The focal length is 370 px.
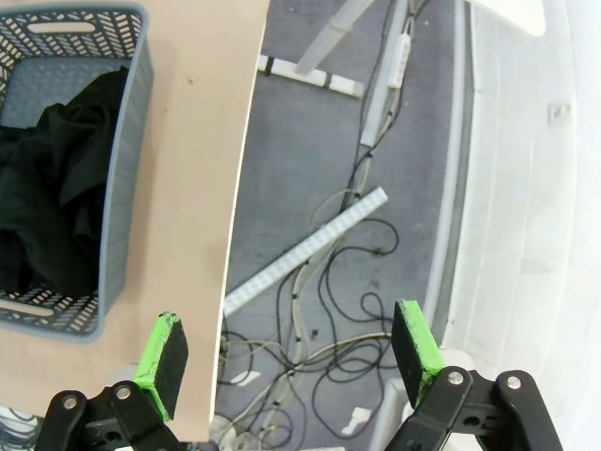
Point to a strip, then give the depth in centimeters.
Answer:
[312,246], 135.0 centimeters

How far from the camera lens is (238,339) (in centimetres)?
131.6

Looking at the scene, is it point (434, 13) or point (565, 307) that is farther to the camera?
point (434, 13)

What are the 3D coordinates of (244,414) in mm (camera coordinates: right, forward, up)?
(-222, 1329, -748)

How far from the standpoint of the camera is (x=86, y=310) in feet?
1.043

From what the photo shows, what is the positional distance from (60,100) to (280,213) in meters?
1.018

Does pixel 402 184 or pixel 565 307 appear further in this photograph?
pixel 402 184

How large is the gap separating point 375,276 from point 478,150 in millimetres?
684

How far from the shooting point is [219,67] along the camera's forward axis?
1.328ft

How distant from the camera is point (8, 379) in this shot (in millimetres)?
355

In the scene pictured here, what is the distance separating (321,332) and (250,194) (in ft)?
1.954

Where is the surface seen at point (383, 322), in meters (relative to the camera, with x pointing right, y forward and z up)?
(0.341, 1.455, -0.397)

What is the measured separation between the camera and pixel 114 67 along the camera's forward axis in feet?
1.217

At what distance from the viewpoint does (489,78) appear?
1354mm

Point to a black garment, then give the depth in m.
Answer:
(45, 188), 0.295 m

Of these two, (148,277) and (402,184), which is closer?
(148,277)

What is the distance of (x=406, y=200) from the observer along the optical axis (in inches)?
57.51

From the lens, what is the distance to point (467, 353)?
1.300 m

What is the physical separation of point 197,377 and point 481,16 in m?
1.806

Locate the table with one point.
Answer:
[193,138]
